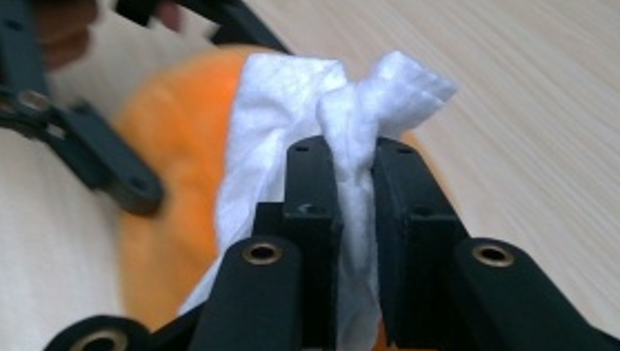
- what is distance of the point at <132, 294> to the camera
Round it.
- Looks like 5 inches.
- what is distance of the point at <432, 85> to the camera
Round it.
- Looks like 5 inches.
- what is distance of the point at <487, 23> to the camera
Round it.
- Looks like 14 inches.
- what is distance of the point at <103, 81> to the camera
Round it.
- Looks like 11 inches.
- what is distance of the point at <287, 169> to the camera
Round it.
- Looks like 3 inches.
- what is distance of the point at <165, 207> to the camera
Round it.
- Looks like 5 inches.
